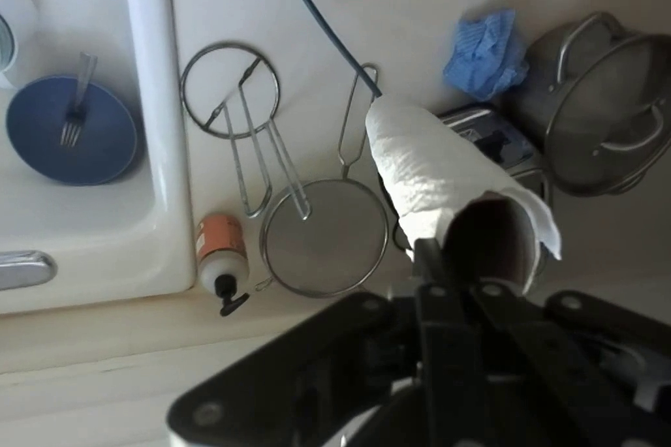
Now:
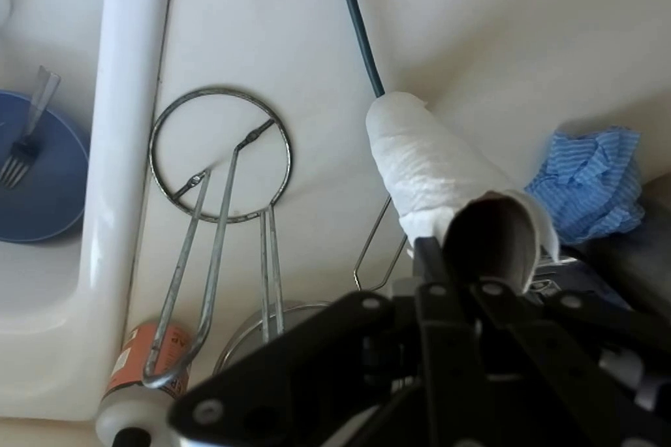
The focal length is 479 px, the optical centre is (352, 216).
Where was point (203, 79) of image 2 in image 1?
[207, 41]
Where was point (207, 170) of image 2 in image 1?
[223, 104]
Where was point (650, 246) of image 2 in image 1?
[534, 90]
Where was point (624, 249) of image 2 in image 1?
[521, 95]
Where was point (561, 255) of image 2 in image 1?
[479, 109]
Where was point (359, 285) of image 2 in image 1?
[343, 162]
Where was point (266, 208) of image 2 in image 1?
[268, 121]
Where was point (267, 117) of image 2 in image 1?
[255, 57]
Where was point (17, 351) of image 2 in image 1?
[127, 253]
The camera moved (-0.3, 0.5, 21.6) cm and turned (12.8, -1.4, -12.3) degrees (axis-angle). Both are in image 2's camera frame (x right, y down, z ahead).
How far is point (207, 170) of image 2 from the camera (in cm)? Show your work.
Same point in image 1: (223, 104)
Lens distortion: small
Corrected for the turn = (223, 104) rotated by (-12.8, 1.4, 12.3) degrees = (254, 190)
Shift in x = 254 - 207 = 47 px
Pixels from centre = 254 - 352 = -98 px
Depth = (focal length * move right - pixels from centre * move ahead) / shift = (479 * (-0.3) - (-98) * 21.6) / 47 = (-143.7 - (-2116.8)) / 47 = 1973.1 / 47 = 42.0 cm
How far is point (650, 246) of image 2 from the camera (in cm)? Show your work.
Same point in image 1: (534, 90)
Lens distortion: small
Corrected for the turn = (534, 90) rotated by (-12.8, 1.4, 12.3) degrees = (554, 240)
Shift in x = 554 - 650 = -96 px
Pixels from centre = 554 - 352 = 202 px
Depth = (focal length * move right - pixels from centre * move ahead) / shift = (479 * (-0.3) - 202 * 21.6) / (-96) = (-143.7 - 4363.2) / (-96) = -4506.9 / (-96) = 46.9 cm
